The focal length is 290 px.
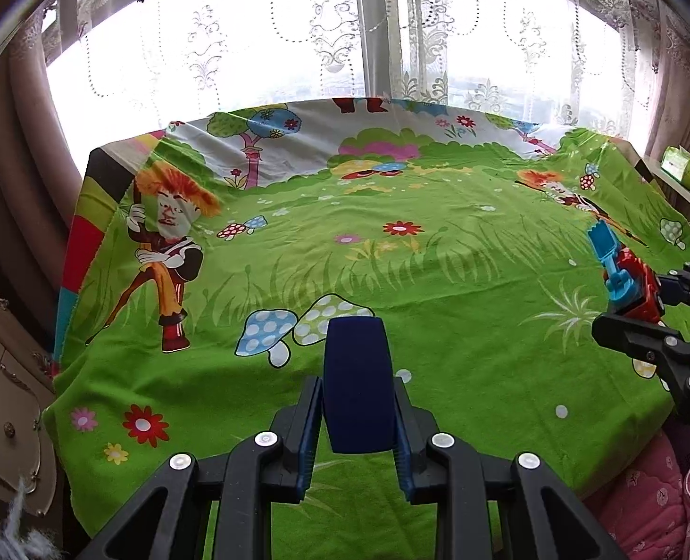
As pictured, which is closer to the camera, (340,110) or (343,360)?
(343,360)

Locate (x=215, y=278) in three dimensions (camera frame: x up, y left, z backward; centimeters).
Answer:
(0.4, 12.7, -26.7)

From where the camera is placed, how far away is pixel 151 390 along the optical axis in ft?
0.543

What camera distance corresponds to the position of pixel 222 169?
1.349 feet

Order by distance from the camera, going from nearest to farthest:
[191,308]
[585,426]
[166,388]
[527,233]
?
[585,426]
[166,388]
[191,308]
[527,233]

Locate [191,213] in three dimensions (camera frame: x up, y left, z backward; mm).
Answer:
(88, 193, -326)

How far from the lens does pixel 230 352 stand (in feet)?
0.637

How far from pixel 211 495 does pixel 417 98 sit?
685 mm

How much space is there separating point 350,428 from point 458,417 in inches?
3.66

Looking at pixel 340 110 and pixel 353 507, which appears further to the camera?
pixel 340 110

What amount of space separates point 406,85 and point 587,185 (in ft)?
1.363

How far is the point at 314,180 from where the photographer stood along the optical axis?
0.430 m

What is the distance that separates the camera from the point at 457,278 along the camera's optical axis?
0.767 ft

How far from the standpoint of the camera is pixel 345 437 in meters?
0.085

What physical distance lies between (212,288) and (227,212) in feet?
0.518

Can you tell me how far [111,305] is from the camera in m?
0.205

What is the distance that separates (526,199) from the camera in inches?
13.71

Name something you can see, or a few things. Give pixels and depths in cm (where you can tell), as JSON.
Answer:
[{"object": "dark blue block", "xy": [356, 383], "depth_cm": 9.1}, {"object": "green tissue box", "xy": [685, 168]}, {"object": "toy truck", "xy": [635, 289]}]
